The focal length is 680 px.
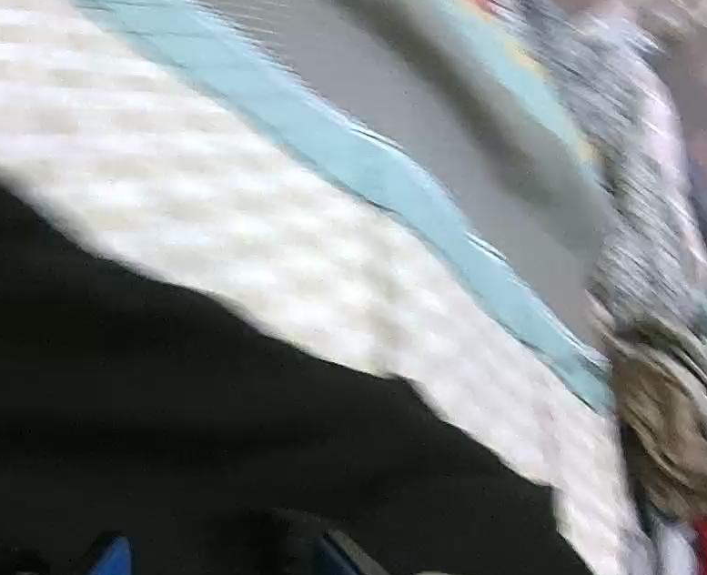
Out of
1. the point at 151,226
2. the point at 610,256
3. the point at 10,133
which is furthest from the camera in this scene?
the point at 610,256

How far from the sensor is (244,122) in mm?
421

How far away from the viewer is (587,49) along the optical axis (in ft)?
4.130

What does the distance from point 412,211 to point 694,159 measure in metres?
0.977

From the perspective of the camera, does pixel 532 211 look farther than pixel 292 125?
Yes

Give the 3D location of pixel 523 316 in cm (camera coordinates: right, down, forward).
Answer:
(16.6, 2.4, 65.0)

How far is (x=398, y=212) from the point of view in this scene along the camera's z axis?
516 millimetres

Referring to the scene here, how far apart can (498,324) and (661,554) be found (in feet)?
1.047

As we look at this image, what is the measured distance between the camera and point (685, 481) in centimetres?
67.1

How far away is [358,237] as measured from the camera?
18.02 inches

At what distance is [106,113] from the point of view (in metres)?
0.318

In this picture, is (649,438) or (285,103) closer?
(285,103)

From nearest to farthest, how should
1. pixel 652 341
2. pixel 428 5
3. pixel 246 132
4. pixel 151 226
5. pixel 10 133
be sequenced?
pixel 10 133, pixel 151 226, pixel 246 132, pixel 428 5, pixel 652 341

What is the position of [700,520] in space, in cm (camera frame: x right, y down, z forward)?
(40.3, 23.9, 66.7)

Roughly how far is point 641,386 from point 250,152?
54.9 centimetres

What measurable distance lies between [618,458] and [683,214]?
0.547 meters

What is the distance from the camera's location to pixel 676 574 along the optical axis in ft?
1.999

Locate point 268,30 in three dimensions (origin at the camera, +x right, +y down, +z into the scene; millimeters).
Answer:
(-59, -203, 507)

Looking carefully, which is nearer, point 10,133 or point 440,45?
point 10,133

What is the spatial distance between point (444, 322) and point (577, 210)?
0.442 m

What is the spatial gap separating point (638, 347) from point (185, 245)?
0.655 meters

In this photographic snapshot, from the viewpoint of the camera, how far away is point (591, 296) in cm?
89.3

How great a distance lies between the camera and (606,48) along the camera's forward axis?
1277mm
